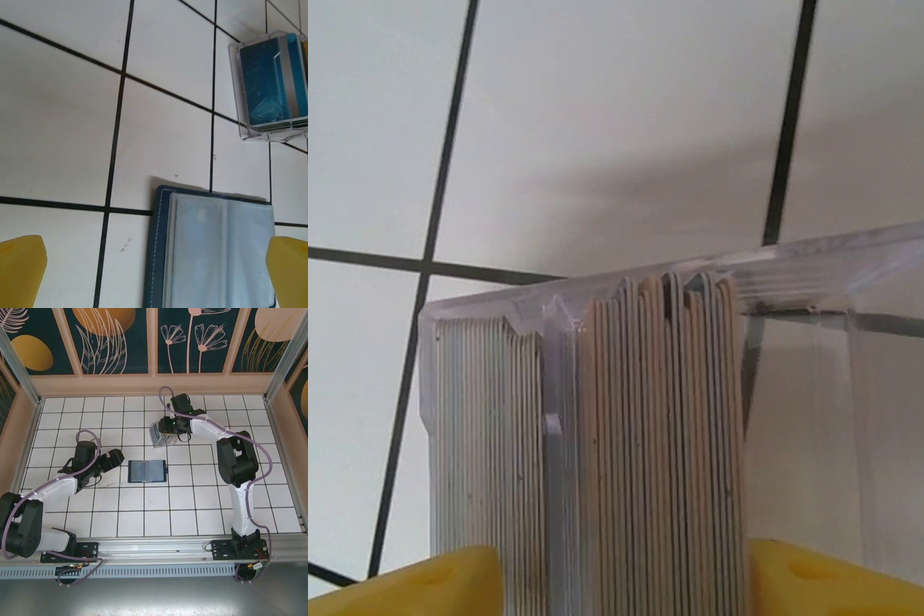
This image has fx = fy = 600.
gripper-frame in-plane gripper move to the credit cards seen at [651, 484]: Right 4 mm, up 20 mm
